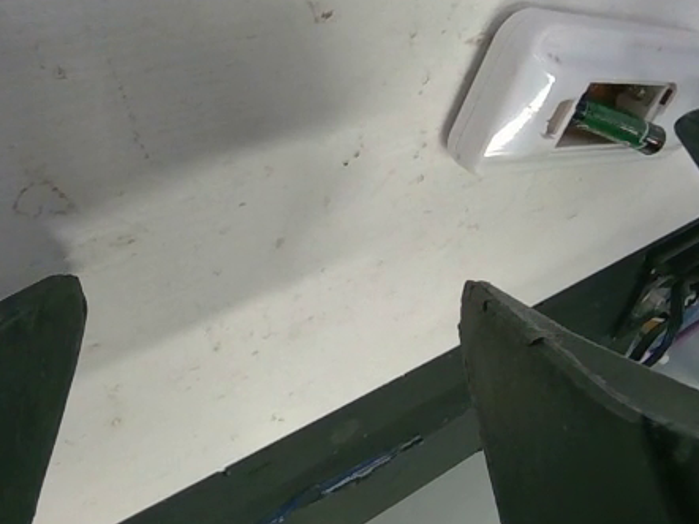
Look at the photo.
**What advance is still needed to bring the fingertips level with the black metal rail @ [321, 466], in mm? Roughly is fine.**
24 mm

**L/R offset to the black metal rail @ [321, 466] from the tips, in mm? Roughly is fine.**
right 17 mm

